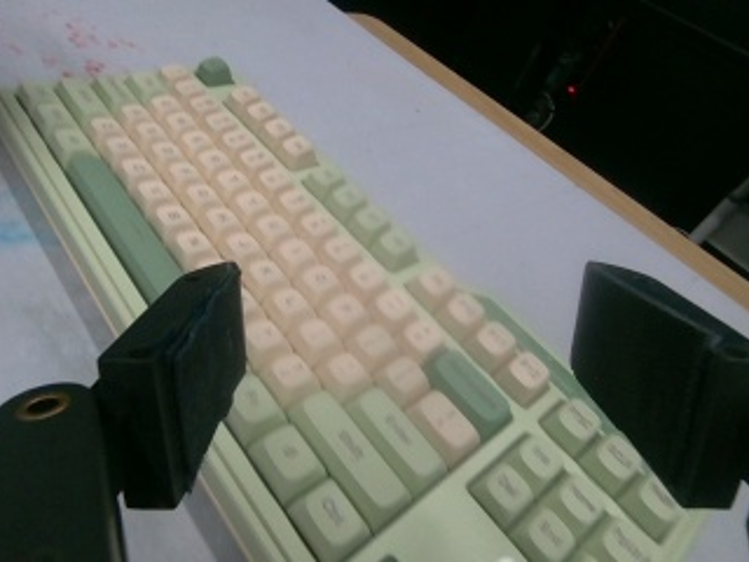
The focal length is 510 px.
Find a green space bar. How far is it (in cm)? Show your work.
Pixel: (136, 244)
Edge pixels: (106, 232), (139, 210)
Span in the image = sqrt((139 - 106)**2 + (232 - 210)**2) = 40 px
Real span ~ 1.7 cm
Distance = focal length * real span / span in the image = 510 * 1.7 / 40 = 21.7 cm
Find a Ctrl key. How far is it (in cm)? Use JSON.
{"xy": [331, 523], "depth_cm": 15.5}
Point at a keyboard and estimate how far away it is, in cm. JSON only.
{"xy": [415, 443], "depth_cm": 18.1}
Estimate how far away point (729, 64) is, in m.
1.065
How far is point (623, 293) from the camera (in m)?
0.087
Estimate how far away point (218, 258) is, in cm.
21.9
